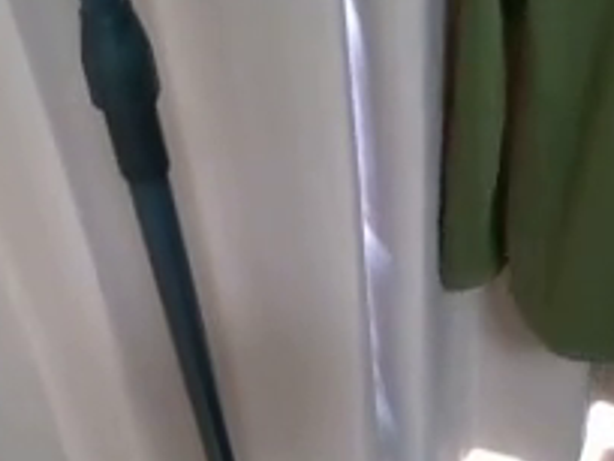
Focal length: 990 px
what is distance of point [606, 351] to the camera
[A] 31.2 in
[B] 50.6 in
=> A
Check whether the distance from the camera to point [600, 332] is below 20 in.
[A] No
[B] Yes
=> A
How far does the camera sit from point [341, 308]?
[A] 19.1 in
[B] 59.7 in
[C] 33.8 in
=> C
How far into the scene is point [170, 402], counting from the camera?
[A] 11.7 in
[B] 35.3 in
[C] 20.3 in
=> B
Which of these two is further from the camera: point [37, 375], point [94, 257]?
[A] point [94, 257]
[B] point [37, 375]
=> B
